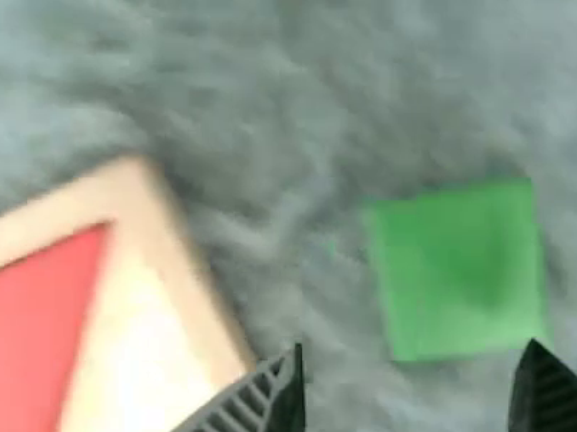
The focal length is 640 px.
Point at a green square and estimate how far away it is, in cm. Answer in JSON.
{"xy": [458, 252], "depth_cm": 13.8}
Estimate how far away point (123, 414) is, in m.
0.16
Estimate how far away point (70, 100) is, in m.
0.14
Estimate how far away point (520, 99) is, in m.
0.14
